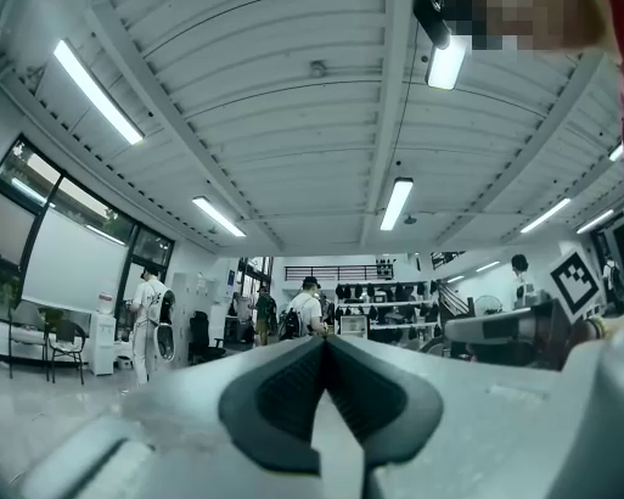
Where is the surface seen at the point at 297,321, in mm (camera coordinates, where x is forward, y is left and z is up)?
(2067, 172, -848)

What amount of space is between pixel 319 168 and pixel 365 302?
2.476 meters

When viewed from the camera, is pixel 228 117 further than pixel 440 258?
No

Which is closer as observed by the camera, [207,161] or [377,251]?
[207,161]

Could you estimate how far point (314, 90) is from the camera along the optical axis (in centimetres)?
117.3

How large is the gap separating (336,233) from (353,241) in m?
0.610

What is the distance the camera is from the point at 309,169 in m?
2.055

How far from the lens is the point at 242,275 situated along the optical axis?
5.446 metres

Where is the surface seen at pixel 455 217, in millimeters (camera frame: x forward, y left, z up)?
(2839, -2675, 581)

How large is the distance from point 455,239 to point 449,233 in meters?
0.560

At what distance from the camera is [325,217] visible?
10.196 feet

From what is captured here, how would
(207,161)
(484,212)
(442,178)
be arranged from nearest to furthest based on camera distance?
(207,161) < (442,178) < (484,212)

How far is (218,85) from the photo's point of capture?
109.2 centimetres

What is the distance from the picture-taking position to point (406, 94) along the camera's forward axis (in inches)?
43.31

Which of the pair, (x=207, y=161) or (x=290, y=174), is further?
(x=290, y=174)

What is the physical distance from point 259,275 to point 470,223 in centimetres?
569.6

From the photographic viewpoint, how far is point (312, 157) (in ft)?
6.160

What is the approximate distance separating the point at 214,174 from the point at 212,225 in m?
1.916

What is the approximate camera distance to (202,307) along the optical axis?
342.9 cm

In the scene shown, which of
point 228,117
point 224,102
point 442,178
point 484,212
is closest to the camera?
point 224,102

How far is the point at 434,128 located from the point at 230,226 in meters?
2.949

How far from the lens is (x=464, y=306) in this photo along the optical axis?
5.259 metres

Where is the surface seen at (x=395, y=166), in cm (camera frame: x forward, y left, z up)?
(189.3, -97.9, 97.2)
